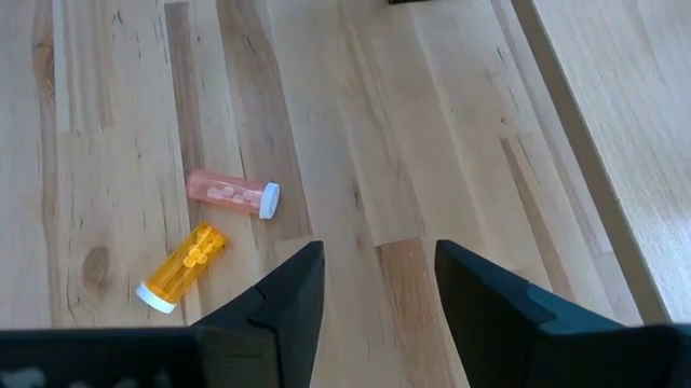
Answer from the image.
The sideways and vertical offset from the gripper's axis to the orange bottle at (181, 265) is 13cm left and 7cm down.
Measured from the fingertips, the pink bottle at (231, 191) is 18cm away.
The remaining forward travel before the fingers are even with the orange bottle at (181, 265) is 11cm.
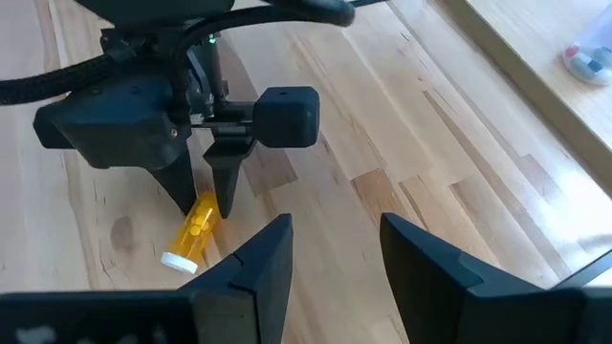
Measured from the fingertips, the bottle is 17cm away.
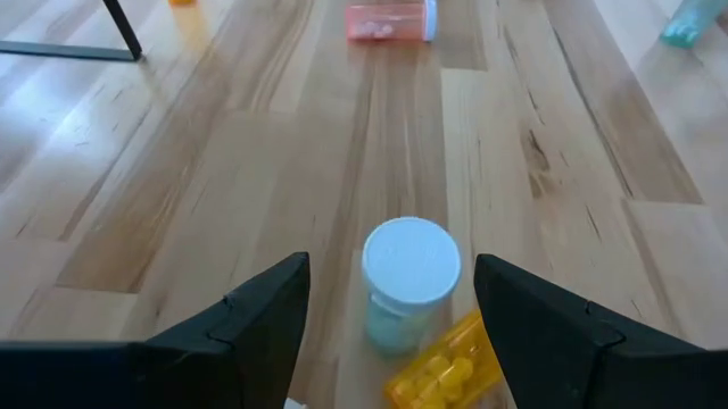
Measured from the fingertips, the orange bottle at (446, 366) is 5cm away.
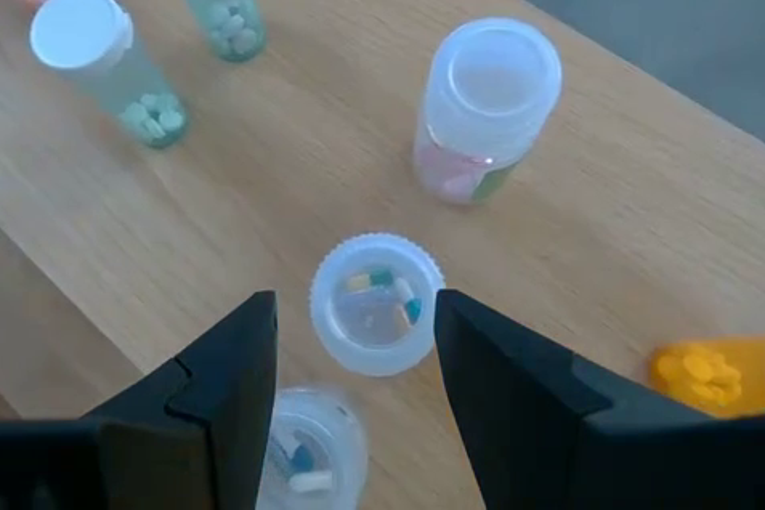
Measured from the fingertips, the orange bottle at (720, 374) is 11cm away.
